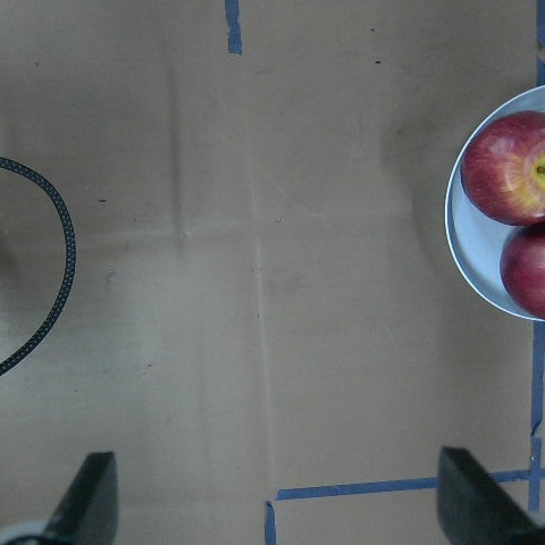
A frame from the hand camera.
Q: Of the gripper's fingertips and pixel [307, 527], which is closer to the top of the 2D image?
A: The gripper's fingertips are nearer the top of the 2D image than pixel [307, 527].
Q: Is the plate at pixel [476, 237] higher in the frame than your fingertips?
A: Yes.
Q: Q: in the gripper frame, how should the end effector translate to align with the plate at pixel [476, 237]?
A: Adjust 0.178 m right and 0.059 m up.
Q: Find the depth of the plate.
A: Around 0.419 m.
